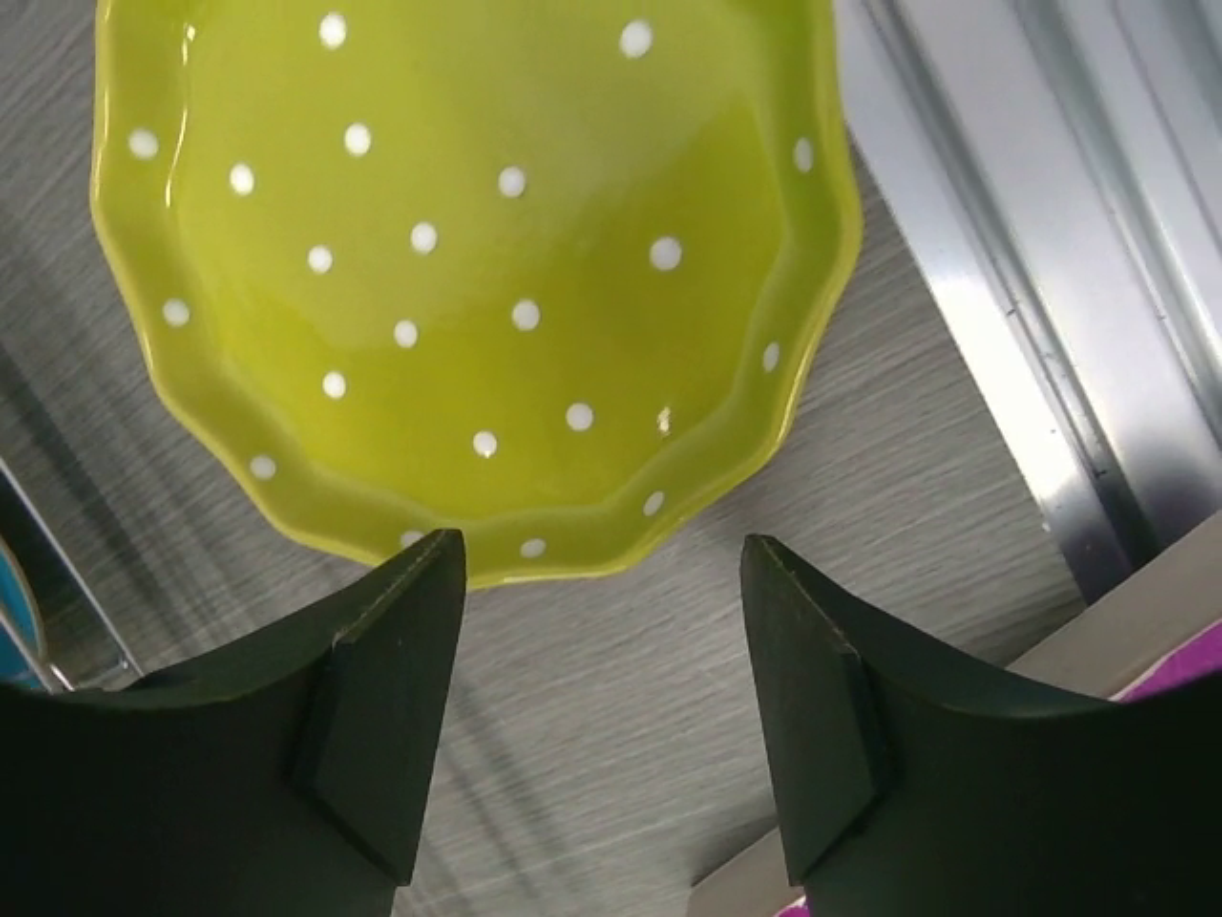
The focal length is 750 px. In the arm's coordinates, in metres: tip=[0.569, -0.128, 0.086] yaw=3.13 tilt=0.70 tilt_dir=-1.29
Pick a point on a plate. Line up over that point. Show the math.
Plate: pixel (485, 268)
Going straight down, the gripper lands at: (646, 489)
Gap right in the picture ≈ -0.044 m
Gap up in the picture ≈ 0.056 m
Picture right, in the arm's axes = (cos(yaw), sin(yaw)) = (cos(3.13), sin(3.13)) = (-1.000, 0.012)
Picture up, in the arm's axes = (-sin(yaw), cos(yaw)) = (-0.012, -1.000)
Move = gap right × picture right + gap up × picture up = -0.044 × (-1.000, 0.012) + 0.056 × (-0.012, -1.000) = (0.043, -0.057) m
Target = tip + move = (0.569, -0.128) + (0.043, -0.057) = (0.612, -0.185) m
Distance to move = √(0.043² + (-0.057)²) = 0.071 m
Lined up to begin with (within 0.02 m)? 0.071 ≥ 0.02, so no
